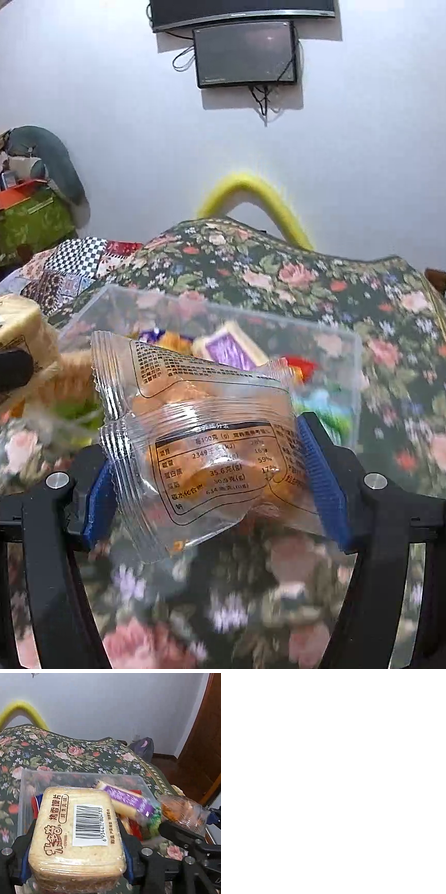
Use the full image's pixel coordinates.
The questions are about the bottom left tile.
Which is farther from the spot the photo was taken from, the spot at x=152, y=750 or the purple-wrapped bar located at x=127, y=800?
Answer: the spot at x=152, y=750
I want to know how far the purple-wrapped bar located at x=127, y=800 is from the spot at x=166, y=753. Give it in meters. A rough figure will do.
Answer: approximately 2.13 meters
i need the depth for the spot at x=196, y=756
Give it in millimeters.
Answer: approximately 1854 millimeters
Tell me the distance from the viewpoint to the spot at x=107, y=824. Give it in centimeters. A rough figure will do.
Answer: approximately 10 centimeters
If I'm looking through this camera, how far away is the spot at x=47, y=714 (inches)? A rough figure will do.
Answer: approximately 45 inches
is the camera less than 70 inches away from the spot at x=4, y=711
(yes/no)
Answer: yes
